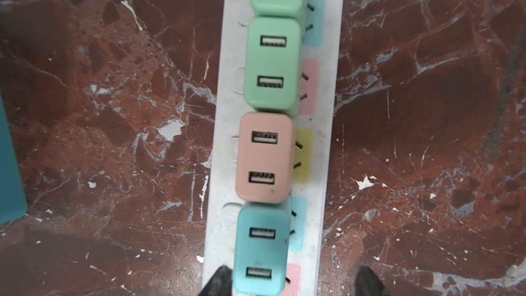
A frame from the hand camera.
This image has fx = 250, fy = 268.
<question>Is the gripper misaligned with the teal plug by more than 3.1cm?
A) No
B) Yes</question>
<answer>A</answer>
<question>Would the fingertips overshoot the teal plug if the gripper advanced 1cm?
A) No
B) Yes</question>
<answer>A</answer>
